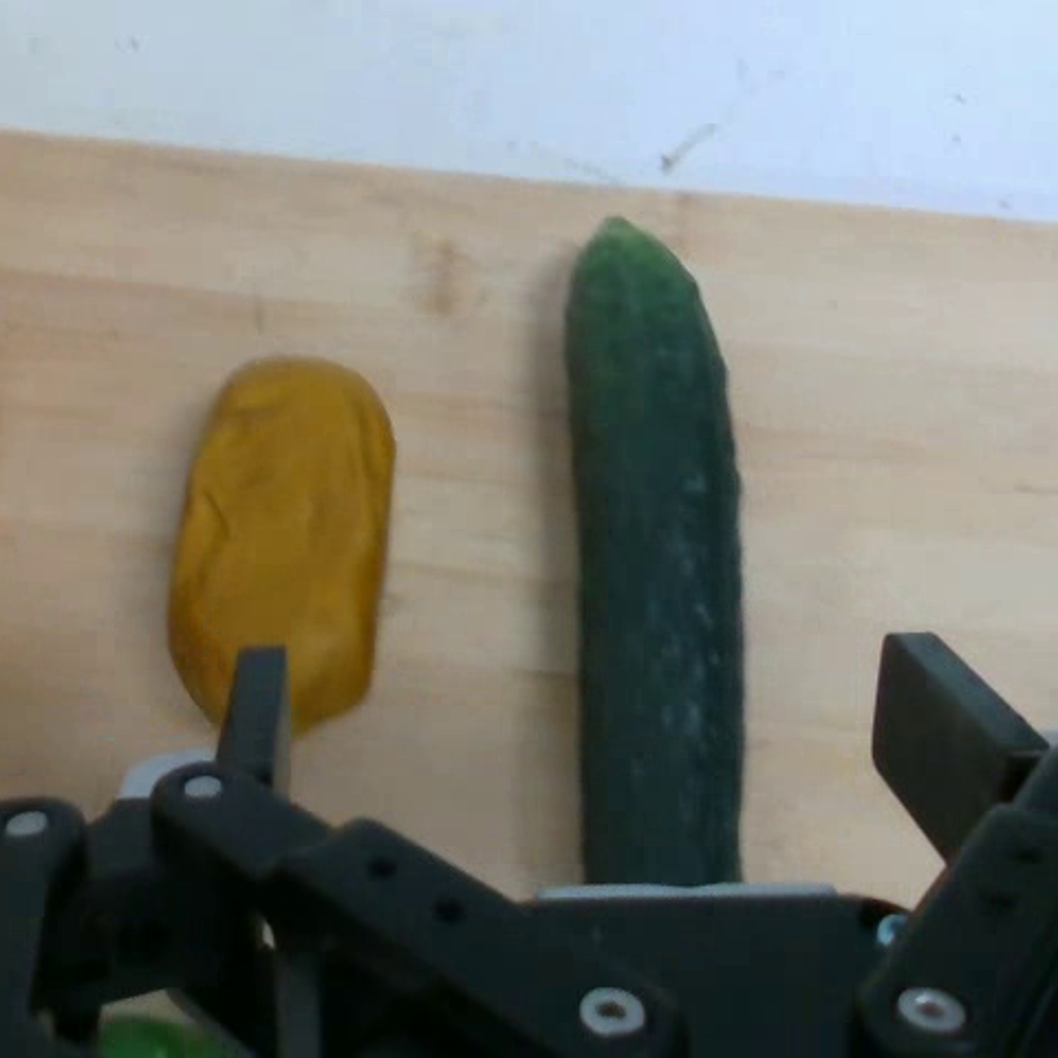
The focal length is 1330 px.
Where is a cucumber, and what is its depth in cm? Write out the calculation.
Pixel: (649, 391)
Opposite edges: (581, 554), (739, 549)
Size in pixels = √((739 − 581)² + (554 − 549)²) = 158 px
Physical size ≈ 3.6 cm
Depth = focal length × physical size / size in pixels = 1330 × 3.6 / 158 = 30.3 cm
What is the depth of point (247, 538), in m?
0.29
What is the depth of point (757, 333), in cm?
35.7
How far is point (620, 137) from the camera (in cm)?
38.4
